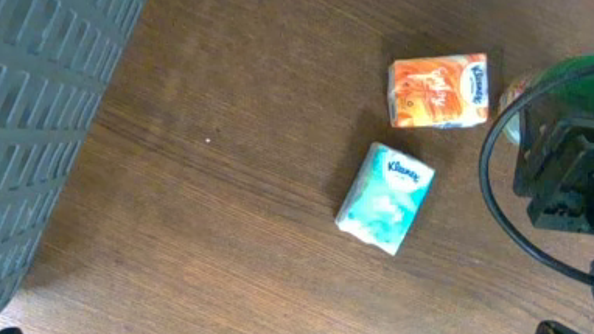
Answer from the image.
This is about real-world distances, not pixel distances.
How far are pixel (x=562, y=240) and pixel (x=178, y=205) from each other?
326 mm
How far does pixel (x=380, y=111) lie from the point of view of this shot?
I'd say 422 mm.
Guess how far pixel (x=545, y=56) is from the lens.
Its depth is about 428 mm.
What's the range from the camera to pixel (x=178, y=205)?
Pixel (x=178, y=205) sits about 415 mm away.
